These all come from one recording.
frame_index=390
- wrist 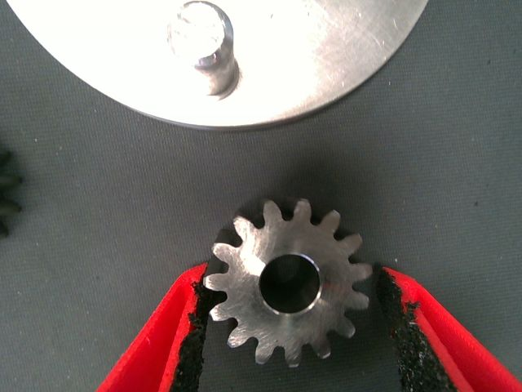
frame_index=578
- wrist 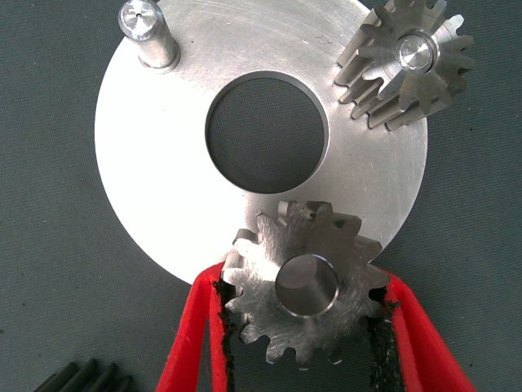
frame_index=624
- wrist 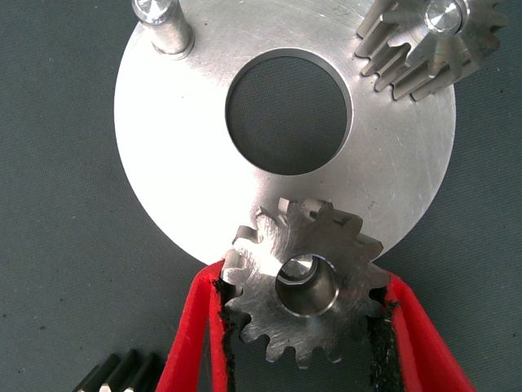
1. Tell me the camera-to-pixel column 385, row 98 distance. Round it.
The depth is 12 centimetres.
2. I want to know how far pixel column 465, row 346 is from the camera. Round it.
14 centimetres from the camera.
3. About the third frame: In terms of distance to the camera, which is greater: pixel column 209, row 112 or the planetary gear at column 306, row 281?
Pixel column 209, row 112.
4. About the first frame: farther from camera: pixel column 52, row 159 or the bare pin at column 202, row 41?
My answer is pixel column 52, row 159.
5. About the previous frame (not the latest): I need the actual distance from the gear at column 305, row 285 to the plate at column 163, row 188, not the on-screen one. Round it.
Roughly 7 centimetres.
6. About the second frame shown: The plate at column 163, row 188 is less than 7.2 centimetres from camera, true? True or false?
false
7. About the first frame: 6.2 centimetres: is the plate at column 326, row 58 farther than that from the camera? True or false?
true
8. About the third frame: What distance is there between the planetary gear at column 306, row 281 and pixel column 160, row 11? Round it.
Straight line: 9 centimetres.
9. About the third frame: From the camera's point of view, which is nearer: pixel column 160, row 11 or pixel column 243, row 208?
Pixel column 160, row 11 is the nearer one.
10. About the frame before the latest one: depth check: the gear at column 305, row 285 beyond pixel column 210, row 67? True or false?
false
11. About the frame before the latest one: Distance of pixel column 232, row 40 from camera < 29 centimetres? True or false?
true
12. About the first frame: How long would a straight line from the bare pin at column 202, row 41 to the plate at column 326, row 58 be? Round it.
4 centimetres
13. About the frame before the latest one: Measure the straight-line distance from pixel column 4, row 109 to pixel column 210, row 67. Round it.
8 centimetres
